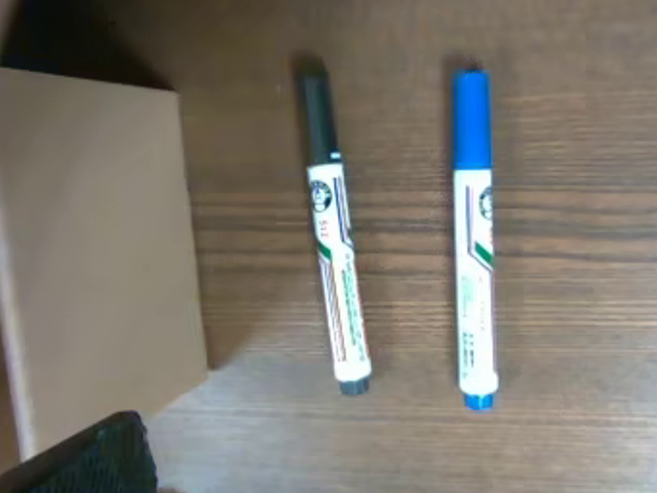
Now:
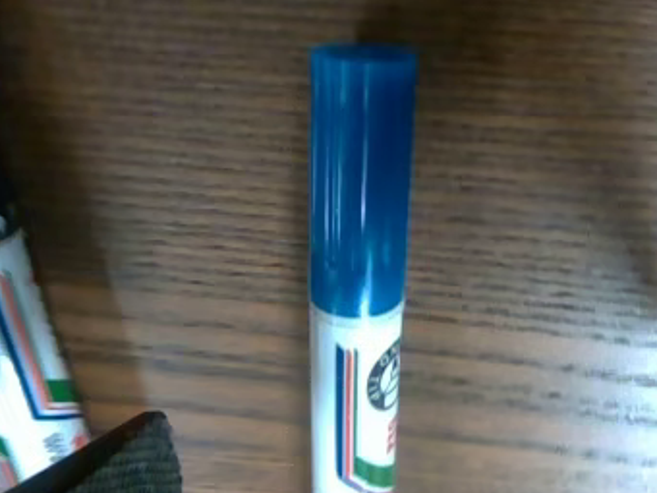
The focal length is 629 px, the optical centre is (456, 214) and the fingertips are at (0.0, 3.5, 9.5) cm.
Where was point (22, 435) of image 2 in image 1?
[337, 250]
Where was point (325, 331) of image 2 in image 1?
[460, 178]
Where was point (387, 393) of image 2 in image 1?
[486, 211]
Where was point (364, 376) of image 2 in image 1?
[477, 199]
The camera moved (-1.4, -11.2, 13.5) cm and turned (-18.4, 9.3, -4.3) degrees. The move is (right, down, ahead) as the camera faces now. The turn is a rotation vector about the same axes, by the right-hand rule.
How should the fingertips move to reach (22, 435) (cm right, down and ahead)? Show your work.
In image 1: (337, 250)
Lens distortion: small
Corrected for the turn = (337, 250) rotated by (18.4, -9.3, 4.3) degrees = (225, 26)
Parallax in y = 26 − 435 = -409 px
Pixels from centre = 26 − 214 = -188 px
Depth = (focal length × move down − pixels from centre × move ahead) ÷ parallax = (629 × (-11.2) − (-188) × 13.5) ÷ (-409) = (-7044.8 − (-2538)) ÷ (-409) = -4506.8 ÷ (-409) = 11.0 cm
Right of the camera = (x − centre x) × depth ÷ focal length = (22 − 456) × 11.0 ÷ 629 = -7.6 cm
Down from the camera = (y − centre y) × depth ÷ focal length = (435 − 214) × 11.0 ÷ 629 = 3.9 cm
Offset = (right, down, depth) − fingertips = (-7.6, 3.9, 11.0) − (0.0, 3.5, 9.5) = (-7.6, 0.4, 1.5) cm
Would the fingertips close on that exact spot? no
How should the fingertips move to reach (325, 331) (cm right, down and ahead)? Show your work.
In image 1: (460, 178)
Lens distortion: small
Corrected for the turn = (460, 178) rotated by (18.4, -9.3, 4.3) degrees = (364, -42)
Parallax in y = -42 − 331 = -373 px
Pixels from centre = -42 − 214 = -256 px
Depth = (focal length × move down − pixels from centre × move ahead) ÷ parallax = (629 × (-11.2) − (-256) × 13.5) ÷ (-373) = (-7044.8 − (-3456)) ÷ (-373) = -3588.8 ÷ (-373) = 9.6 cm
Right of the camera = (x − centre x) × depth ÷ focal length = (325 − 456) × 9.6 ÷ 629 = -2.0 cm
Down from the camera = (y − centre y) × depth ÷ focal length = (331 − 214) × 9.6 ÷ 629 = 1.8 cm
Offset = (right, down, depth) − fingertips = (-2.0, 1.8, 9.6) − (0.0, 3.5, 9.5) = (-2.0, -1.7, 0.1) cm
Would the fingertips close on that exact spot? maybe
